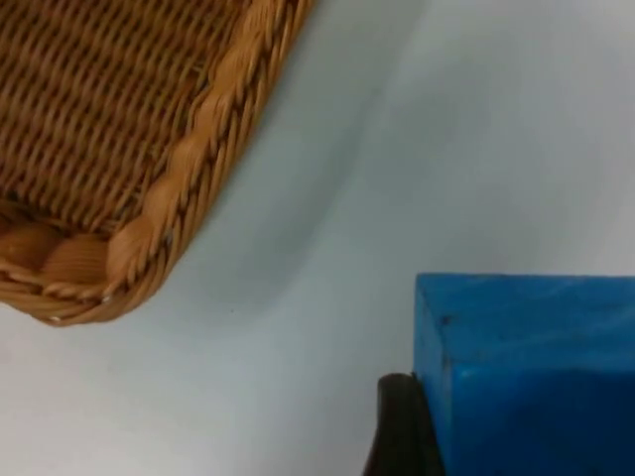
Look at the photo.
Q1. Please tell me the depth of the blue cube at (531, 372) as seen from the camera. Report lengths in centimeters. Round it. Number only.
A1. 8

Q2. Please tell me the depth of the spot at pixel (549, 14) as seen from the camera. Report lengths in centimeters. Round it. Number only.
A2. 35

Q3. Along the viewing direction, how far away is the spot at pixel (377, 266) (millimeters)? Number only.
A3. 318

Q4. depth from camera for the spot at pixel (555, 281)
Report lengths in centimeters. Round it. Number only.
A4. 12

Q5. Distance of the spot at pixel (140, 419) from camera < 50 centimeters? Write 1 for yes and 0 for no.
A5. 1

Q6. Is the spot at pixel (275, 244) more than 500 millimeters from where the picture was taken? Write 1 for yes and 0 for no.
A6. 0

